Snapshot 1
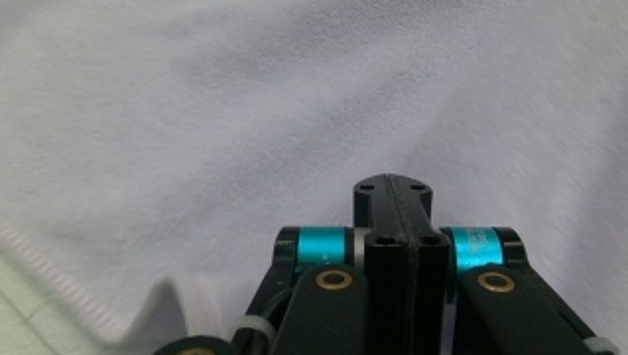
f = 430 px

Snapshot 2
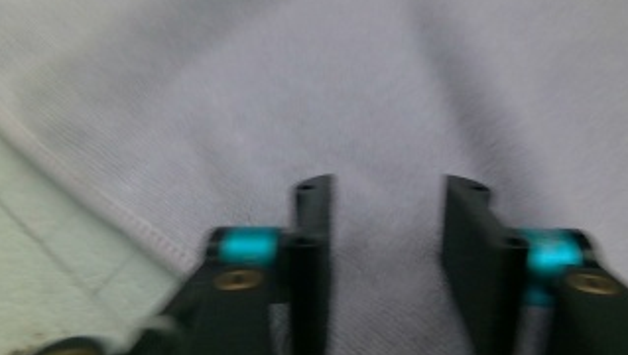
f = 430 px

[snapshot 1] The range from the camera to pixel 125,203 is 14.9 cm.
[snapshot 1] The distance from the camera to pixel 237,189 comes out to 15.2 cm.
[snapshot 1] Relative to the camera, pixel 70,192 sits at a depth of 15.1 cm.
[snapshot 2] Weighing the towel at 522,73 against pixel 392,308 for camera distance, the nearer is pixel 392,308.
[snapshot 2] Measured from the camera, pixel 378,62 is 14.5 cm away.
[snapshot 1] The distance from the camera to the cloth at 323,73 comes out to 17.8 cm.
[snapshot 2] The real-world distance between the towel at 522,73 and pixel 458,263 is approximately 8.4 cm.
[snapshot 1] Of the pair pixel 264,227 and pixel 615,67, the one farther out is pixel 615,67.
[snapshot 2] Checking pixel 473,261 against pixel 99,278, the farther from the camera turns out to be pixel 99,278.
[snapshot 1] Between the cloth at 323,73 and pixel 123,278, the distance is 10.6 cm.
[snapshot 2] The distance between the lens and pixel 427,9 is 15.5 cm.
